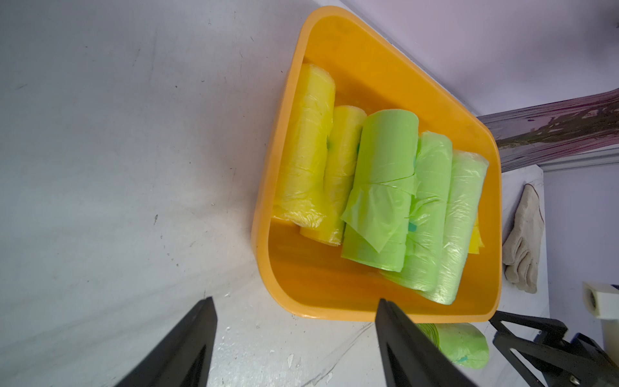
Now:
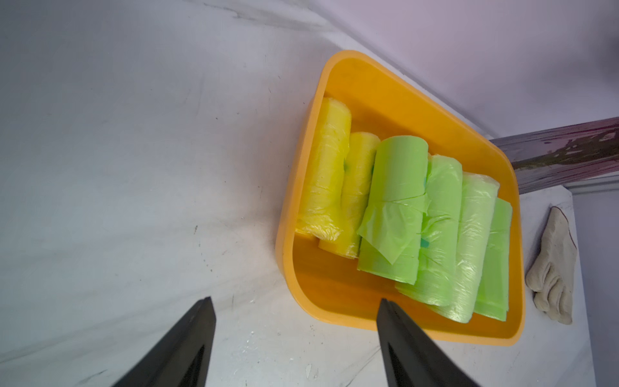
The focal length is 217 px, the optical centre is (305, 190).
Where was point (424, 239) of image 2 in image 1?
[411, 223]
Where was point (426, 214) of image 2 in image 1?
[414, 196]
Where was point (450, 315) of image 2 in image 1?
[434, 298]
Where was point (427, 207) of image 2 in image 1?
[416, 189]
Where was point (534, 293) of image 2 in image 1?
[506, 266]
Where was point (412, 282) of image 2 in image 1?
[399, 269]
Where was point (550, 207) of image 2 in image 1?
[524, 185]
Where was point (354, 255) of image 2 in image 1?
[338, 242]
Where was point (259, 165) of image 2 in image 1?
[231, 143]
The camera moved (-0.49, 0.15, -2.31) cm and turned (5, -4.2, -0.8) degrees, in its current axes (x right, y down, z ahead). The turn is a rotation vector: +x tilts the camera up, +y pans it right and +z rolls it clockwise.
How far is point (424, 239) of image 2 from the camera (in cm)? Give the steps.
Same point in image 1: (411, 223)
Lens distortion: small
Corrected for the turn = (411, 223) rotated by (-5, 4.2, 0.8) degrees = (433, 246)
Parallax in x = 433 - 424 = 9 px, too small to triangulate
Estimated depth ≈ 20.7 cm
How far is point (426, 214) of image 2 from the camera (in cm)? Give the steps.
Same point in image 1: (414, 196)
Lens distortion: small
Corrected for the turn = (414, 196) rotated by (-5, 4.2, 0.8) degrees = (435, 217)
Parallax in x = 435 - 426 = 9 px, too small to triangulate
Estimated depth ≈ 20.8 cm
